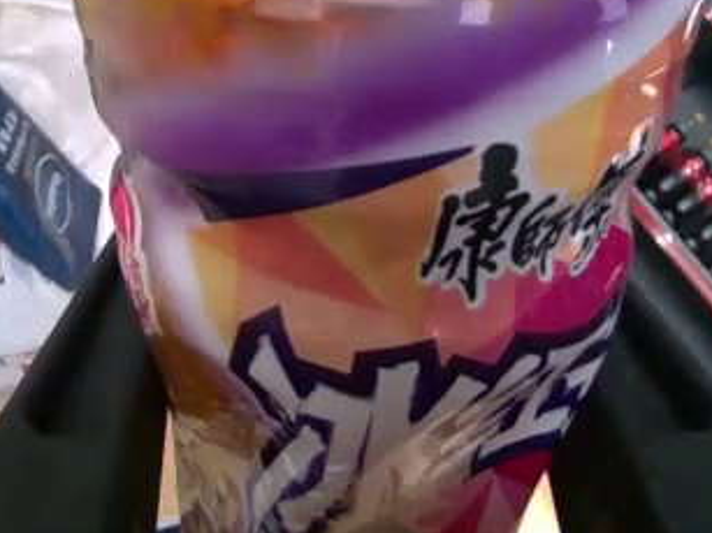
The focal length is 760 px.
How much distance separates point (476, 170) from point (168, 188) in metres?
0.028

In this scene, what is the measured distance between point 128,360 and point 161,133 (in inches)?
1.34

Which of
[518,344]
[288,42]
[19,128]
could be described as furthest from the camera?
[19,128]

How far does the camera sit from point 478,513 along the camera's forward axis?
9.5 cm

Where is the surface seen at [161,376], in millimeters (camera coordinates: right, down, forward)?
(-24, 13, 93)

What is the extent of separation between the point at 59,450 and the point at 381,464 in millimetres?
34

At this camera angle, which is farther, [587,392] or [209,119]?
[587,392]

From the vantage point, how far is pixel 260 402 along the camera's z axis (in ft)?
0.265

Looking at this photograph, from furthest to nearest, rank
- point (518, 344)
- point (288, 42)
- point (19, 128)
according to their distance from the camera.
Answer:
point (19, 128) → point (518, 344) → point (288, 42)

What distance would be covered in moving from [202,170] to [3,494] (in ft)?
0.121

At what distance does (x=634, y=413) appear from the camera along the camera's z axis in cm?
8.5

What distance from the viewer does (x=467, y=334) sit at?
75 mm

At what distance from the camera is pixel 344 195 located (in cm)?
6.5

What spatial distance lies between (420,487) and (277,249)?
0.115ft

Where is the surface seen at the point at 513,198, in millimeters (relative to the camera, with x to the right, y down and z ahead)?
(13, -6, 68)

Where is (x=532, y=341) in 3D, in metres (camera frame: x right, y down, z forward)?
(0.017, 0.007, 0.078)

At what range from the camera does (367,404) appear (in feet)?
0.258

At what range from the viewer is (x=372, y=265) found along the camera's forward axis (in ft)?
0.226

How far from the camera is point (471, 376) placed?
7.8 centimetres

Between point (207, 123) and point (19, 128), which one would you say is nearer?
point (207, 123)

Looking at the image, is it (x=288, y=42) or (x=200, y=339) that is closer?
(x=288, y=42)

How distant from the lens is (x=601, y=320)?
0.083m

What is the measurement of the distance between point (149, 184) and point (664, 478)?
5.7cm
